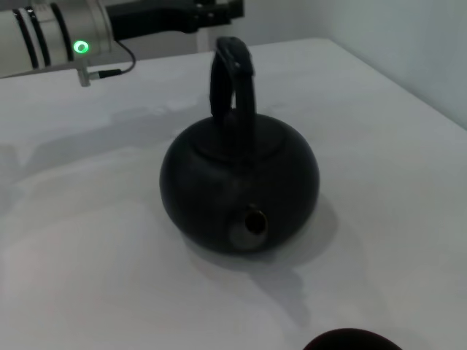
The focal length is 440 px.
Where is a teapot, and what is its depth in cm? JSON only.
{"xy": [238, 187], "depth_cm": 30.9}
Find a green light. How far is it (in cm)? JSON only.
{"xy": [76, 48], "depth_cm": 39.5}
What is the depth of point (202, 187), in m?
0.318
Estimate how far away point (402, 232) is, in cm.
37.7
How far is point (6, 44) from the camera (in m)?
0.364
